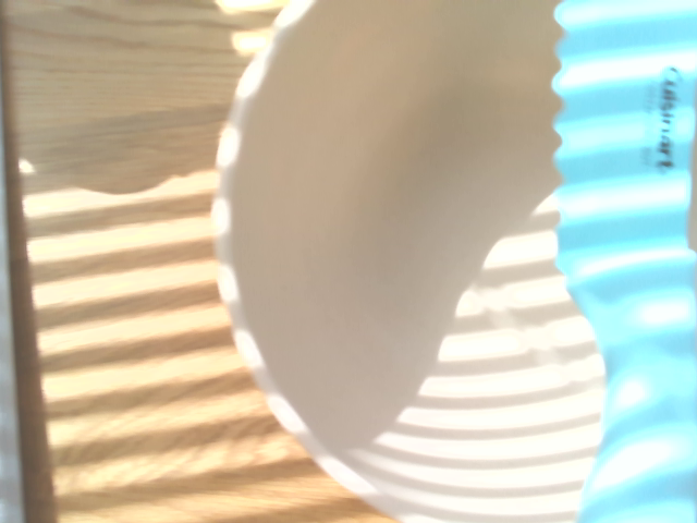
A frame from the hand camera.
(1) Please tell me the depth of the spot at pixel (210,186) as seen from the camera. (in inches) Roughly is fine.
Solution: About 11 inches
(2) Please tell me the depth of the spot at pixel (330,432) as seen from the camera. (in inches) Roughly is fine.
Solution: About 8 inches
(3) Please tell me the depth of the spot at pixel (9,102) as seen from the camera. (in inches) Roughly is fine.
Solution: About 11 inches
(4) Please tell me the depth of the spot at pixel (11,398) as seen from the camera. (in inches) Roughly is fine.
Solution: About 11 inches
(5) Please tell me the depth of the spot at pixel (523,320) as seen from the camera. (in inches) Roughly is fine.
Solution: About 11 inches
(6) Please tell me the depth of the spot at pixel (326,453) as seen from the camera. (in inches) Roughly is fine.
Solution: About 7 inches
